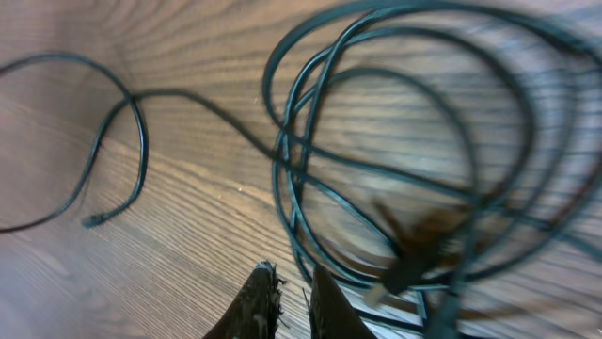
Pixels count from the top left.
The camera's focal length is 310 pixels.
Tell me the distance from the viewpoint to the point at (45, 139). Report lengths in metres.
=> Around 0.340 metres.
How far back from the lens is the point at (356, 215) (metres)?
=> Around 0.165 metres.
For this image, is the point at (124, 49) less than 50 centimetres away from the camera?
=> Yes.
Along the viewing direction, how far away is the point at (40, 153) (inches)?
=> Around 13.7 inches.
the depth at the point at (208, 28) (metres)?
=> Around 0.208 metres.
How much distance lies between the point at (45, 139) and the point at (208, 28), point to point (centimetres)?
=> Around 26.7 centimetres.
